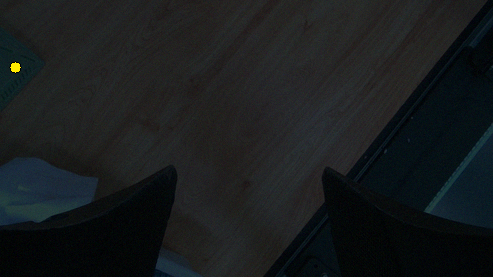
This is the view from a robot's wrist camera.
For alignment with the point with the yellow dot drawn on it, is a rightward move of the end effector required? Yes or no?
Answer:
No
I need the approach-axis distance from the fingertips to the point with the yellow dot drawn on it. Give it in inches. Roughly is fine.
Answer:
8
